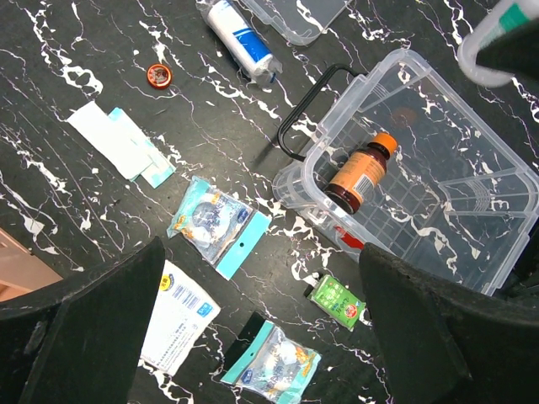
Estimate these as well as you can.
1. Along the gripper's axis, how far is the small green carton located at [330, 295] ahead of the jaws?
roughly 8.1 cm
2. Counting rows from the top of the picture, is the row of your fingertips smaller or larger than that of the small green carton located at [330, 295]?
smaller
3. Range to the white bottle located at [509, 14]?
roughly 19.9 cm
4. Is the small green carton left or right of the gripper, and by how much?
right 7.7 cm
